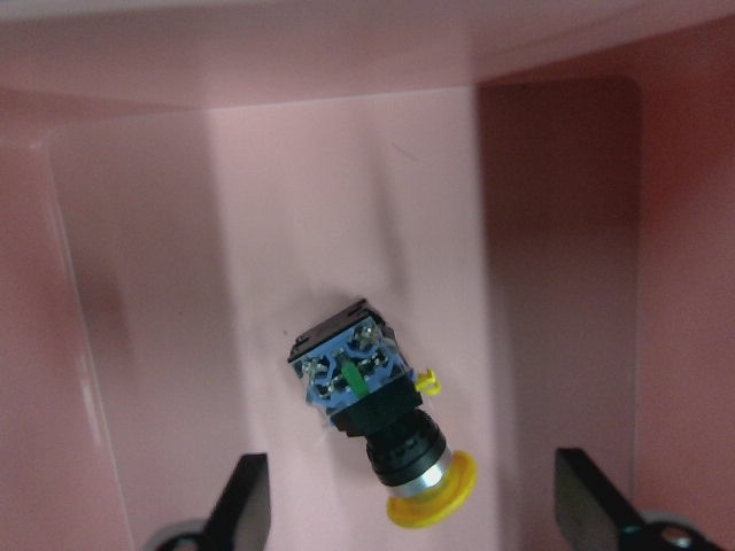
The distance from the camera to the spot at (332, 439) is 221 mm.
The distance from the spot at (332, 439) to the spot at (182, 226) is 104 mm.
From the lens, the spot at (5, 86) is about 134 mm away.
The distance between the camera and the spot at (405, 211) comes out to 203 mm.
